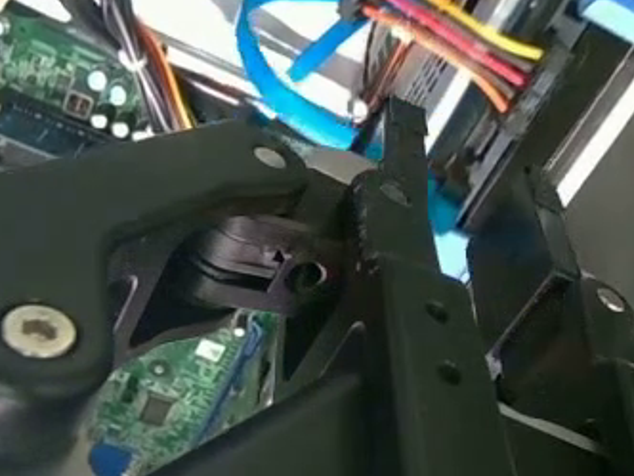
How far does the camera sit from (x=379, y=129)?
0.156 meters

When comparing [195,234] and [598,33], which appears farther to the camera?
[598,33]

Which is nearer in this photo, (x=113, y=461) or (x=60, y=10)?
(x=60, y=10)

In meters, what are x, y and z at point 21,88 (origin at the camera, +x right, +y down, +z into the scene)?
(-0.125, -0.064, 0.338)

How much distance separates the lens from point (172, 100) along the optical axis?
277 millimetres

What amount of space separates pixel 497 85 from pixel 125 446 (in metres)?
0.353

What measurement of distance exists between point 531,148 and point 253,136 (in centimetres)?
10.1

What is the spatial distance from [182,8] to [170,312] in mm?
253

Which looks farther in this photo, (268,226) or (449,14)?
(449,14)

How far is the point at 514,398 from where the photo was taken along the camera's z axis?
0.120 metres

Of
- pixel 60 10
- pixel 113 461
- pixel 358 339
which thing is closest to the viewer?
pixel 358 339

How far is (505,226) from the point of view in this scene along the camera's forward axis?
150mm

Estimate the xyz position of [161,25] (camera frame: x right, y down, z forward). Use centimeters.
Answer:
(-6.7, -9.2, 33.6)

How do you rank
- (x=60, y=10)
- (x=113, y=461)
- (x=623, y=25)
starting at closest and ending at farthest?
(x=623, y=25)
(x=60, y=10)
(x=113, y=461)

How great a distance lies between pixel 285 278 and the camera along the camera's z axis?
0.113 m

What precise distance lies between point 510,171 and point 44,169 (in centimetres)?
13.3

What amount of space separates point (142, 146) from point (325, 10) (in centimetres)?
24.3

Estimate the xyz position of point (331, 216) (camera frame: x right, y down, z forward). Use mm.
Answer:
(2, -3, 117)

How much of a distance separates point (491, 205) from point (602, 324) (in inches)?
3.43

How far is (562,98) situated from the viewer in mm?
185

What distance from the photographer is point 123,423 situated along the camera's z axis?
44.4cm

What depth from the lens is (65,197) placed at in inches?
3.50

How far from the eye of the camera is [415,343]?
0.280 ft
